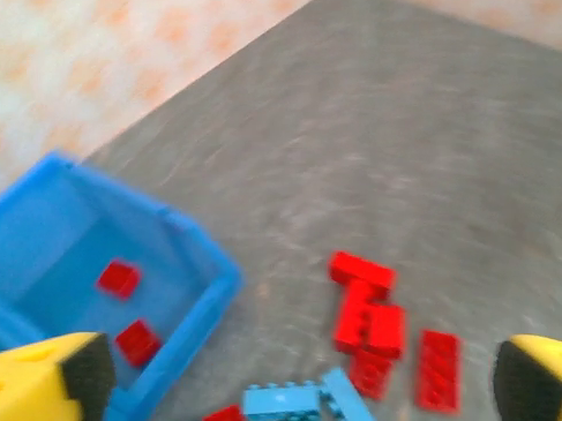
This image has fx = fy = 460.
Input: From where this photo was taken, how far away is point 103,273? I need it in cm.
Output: It's about 48.9 centimeters away.
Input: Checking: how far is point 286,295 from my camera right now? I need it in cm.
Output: Close to 47.5 centimeters.
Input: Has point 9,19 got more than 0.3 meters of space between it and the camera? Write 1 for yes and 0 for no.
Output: 1
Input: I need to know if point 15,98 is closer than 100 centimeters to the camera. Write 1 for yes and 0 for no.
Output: 1
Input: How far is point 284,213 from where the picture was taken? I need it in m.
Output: It's 0.536 meters away.
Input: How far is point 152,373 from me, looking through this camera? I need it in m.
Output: Its depth is about 0.389 meters.
